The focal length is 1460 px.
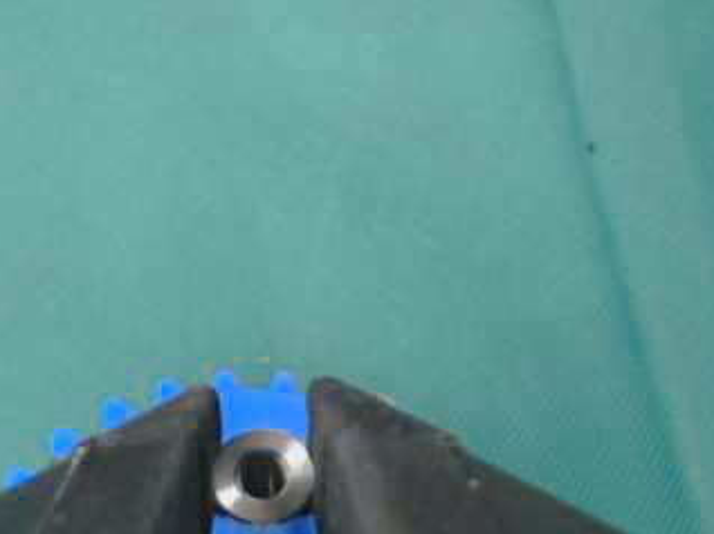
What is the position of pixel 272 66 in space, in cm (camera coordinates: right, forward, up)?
(-1.5, 26.8, 3.6)

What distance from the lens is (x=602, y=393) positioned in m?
0.24

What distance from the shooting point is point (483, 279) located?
0.25 meters

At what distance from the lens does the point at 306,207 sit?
0.832ft

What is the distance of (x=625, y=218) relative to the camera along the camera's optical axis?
0.844ft

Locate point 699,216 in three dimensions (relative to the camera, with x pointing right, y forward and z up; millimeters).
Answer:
(59, 258, 9)

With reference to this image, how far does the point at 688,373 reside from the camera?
0.24 meters

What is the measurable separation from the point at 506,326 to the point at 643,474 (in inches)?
1.29

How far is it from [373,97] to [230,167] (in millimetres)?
30

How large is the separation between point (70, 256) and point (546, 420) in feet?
0.28

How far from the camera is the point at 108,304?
9.49 inches

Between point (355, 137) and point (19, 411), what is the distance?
77 mm

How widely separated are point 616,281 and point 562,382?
22 millimetres

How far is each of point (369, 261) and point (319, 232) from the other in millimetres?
10

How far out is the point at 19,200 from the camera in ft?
0.82

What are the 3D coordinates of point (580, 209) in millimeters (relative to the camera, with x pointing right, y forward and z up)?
(39, 257, 10)

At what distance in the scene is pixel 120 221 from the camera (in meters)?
0.25

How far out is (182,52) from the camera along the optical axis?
268mm
